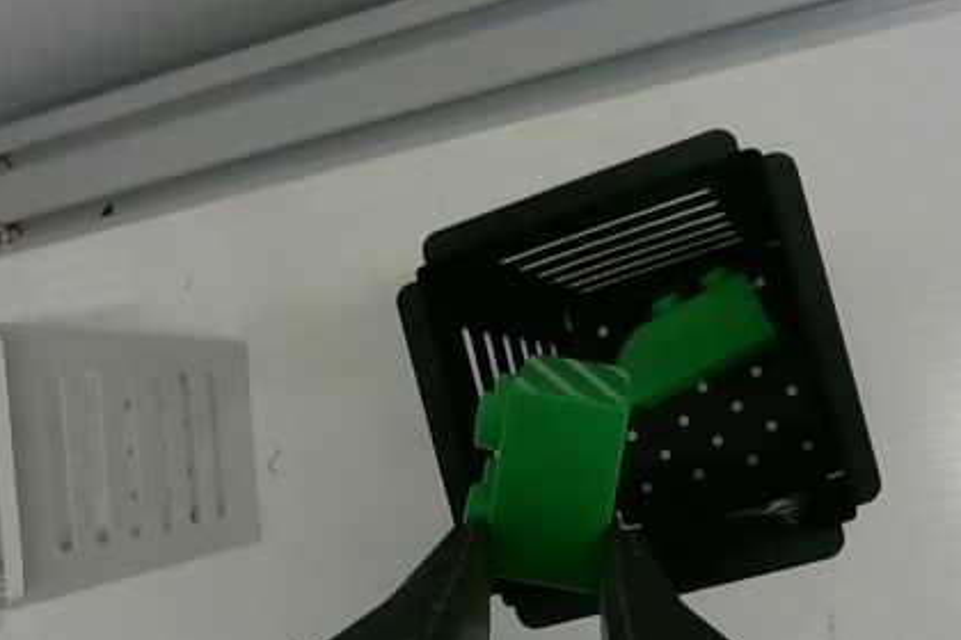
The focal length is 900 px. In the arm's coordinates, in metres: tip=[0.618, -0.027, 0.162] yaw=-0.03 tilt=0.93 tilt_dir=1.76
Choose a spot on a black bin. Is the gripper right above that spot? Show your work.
Black bin: at (749, 467)
Where the gripper would land: (547, 544)
Gap right in the picture ~ 0.020 m
Gap up in the picture ~ 0.012 m
Picture right, in the arm's axes = (cos(yaw), sin(yaw)) = (cos(-0.03), sin(-0.03)) = (1.000, -0.030)
Picture up, in the arm's axes = (-sin(yaw), cos(yaw)) = (0.030, 1.000)
Move = gap right * picture right + gap up * picture up = 0.020 * (1.000, -0.030) + 0.012 * (0.030, 1.000) = (0.020, 0.011) m
Goal = tip + move = (0.618, -0.027) + (0.020, 0.011) = (0.638, -0.016) m
Distance to move = sqrt(0.020**2 + 0.011**2) = 0.023 m
Lined up (within 0.02 m)? 0.023 >= 0.02, so no
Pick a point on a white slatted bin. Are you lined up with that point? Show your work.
White slatted bin: at (33, 465)
Where the gripper would land: (547, 544)
Gap right in the picture ~ -0.156 m
Gap up in the picture ~ 0.014 m
Picture right, in the arm's axes = (cos(yaw), sin(yaw)) = (cos(-0.03), sin(-0.03)) = (1.000, -0.030)
Picture up, in the arm's axes = (-sin(yaw), cos(yaw)) = (0.030, 1.000)
Move = gap right * picture right + gap up * picture up = -0.156 * (1.000, -0.030) + 0.014 * (0.030, 1.000) = (-0.156, 0.019) m
Goal = tip + move = (0.618, -0.027) + (-0.156, 0.019) = (0.462, -0.008) m
Distance to move = sqrt((-0.156)**2 + 0.019**2) = 0.157 m
Lined up (within 0.02 m)? 0.157 >= 0.02, so no
